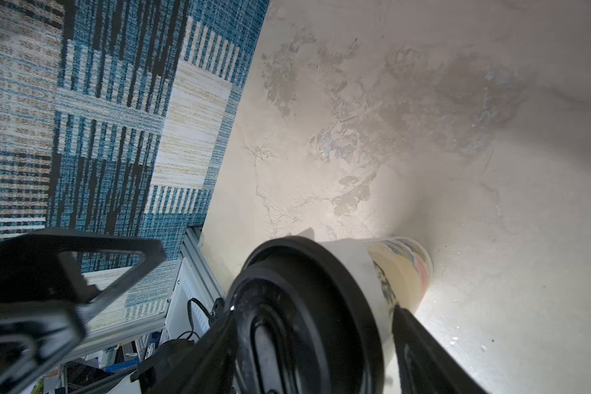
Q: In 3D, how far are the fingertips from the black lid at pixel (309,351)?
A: 1.1 centimeters.
